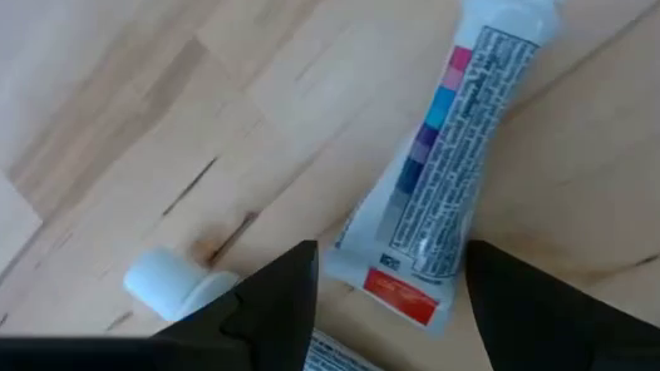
Operator: Can you tell me whether the point at (x=126, y=263) or the point at (x=272, y=5) is closer to the camera?
Robot: point at (x=272, y=5)
Operator: How far does the camera sit from the point at (x=208, y=327) in cm? Digits only.
Robot: 6.3
Operator: Estimate the distance from the camera to the white tube located at (x=448, y=161). In cm, please. Digits only.
Robot: 8.4
Operator: What's the distance to the point at (x=75, y=90) from the camera position in cm? Digits only.
Robot: 13.1
